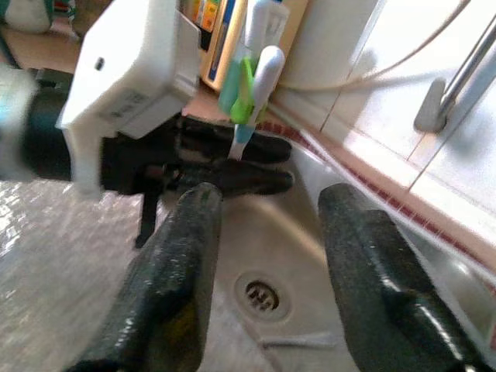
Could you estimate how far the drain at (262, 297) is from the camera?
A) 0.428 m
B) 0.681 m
A) 0.428 m
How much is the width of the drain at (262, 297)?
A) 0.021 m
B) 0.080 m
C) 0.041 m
B) 0.080 m
